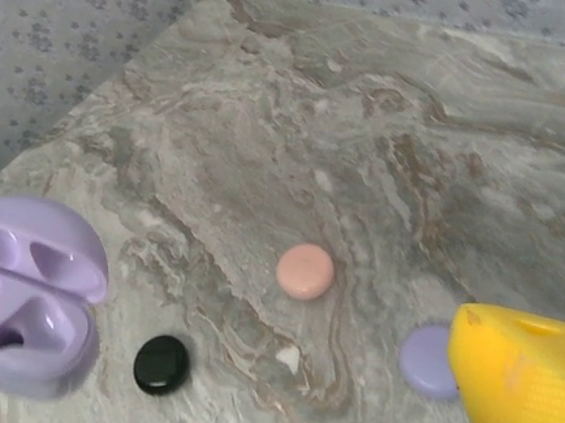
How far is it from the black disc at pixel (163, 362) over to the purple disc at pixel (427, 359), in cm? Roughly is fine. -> ~21 centimeters.
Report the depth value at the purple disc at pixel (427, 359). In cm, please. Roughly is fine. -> ~35 centimeters.
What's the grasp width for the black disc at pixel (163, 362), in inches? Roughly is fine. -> ~2 inches.
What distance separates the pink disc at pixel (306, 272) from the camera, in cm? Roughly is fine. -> ~43 centimeters.
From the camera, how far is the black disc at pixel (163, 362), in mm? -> ~421 millimeters.
